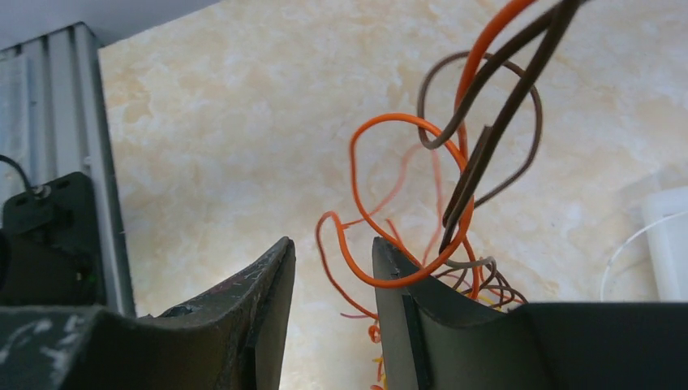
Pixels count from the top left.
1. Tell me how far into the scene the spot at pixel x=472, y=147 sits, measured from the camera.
roughly 27.5 cm
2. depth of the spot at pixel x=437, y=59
roughly 31.5 cm
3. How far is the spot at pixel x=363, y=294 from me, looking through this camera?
roughly 23.7 cm
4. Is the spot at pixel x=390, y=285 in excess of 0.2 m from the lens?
no
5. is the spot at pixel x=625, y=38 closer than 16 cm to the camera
no
